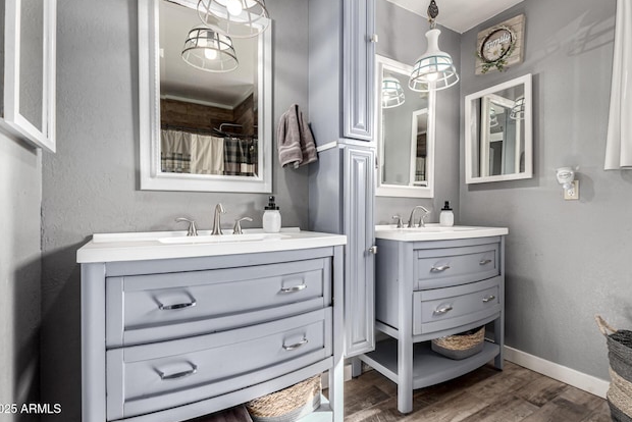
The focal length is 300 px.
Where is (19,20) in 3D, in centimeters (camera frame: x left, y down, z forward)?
(80, -52, 82)

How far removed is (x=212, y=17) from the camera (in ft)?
5.01

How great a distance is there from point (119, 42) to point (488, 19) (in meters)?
2.51

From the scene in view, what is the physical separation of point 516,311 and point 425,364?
0.87 m

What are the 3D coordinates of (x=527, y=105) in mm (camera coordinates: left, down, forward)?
(-1431, -714, 2045)

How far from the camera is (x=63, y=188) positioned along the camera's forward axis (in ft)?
4.02

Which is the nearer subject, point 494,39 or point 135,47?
point 135,47

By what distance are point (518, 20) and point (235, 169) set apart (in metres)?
2.22

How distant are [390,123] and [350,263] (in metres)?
1.10

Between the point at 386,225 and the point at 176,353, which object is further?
the point at 386,225

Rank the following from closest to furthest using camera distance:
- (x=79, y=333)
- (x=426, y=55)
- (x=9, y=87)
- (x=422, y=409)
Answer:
1. (x=9, y=87)
2. (x=79, y=333)
3. (x=422, y=409)
4. (x=426, y=55)

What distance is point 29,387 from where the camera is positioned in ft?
3.39

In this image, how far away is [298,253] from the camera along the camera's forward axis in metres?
1.14

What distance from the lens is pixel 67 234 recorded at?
1225 mm

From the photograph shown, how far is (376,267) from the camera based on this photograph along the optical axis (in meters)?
1.76

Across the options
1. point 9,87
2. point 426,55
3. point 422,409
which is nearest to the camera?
point 9,87

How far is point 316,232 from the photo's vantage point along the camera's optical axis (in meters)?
1.61

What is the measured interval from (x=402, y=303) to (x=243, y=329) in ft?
2.86

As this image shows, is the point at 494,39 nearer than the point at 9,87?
No

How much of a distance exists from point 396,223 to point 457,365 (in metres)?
0.93

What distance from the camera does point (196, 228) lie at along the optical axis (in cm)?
146

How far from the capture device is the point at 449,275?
1666mm

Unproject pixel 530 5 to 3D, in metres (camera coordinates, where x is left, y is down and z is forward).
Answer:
(-1.47, -1.41, 2.07)
